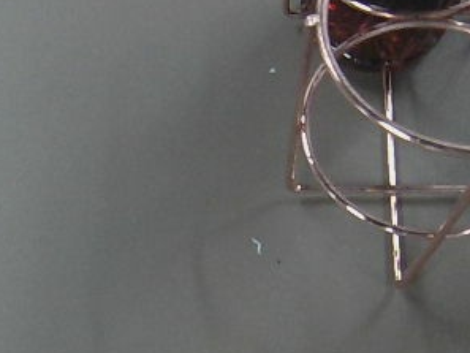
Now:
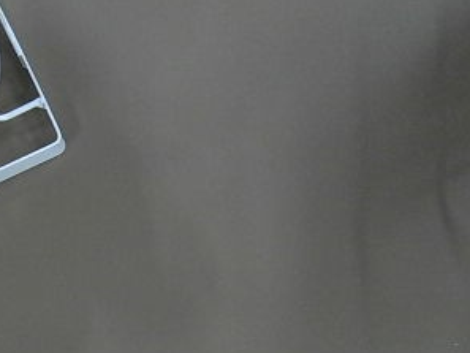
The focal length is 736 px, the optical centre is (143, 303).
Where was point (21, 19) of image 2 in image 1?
out of view
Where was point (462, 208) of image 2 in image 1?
[222, 275]
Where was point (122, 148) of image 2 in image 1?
out of view
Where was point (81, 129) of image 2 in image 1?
out of view
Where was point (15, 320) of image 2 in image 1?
out of view
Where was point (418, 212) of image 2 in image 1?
[169, 281]
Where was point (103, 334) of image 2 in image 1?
out of view
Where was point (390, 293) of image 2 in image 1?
out of view
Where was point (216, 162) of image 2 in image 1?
out of view
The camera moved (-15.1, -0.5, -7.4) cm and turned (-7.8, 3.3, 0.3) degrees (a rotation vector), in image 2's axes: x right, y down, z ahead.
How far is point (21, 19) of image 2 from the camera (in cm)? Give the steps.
In image 1: out of view, so can't triangulate
Depth by eye ≈ 41.8 cm
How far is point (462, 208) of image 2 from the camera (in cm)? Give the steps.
In image 1: (222, 275)
Lens distortion: small
Corrected for the turn = (222, 275) rotated by (7.8, -3.3, -0.3) degrees = (180, 174)
Parallax in x = 180 − 462 = -282 px
Pixels from centre = 180 − 143 = 37 px
Depth = (focal length × move right − pixels from centre × move ahead) / parallax = (736 × (-15.1) − 37 × (-7.4)) / (-282) = (-11113.6 − (-273.8)) / (-282) = -10839.8 / (-282) = 38.4 cm
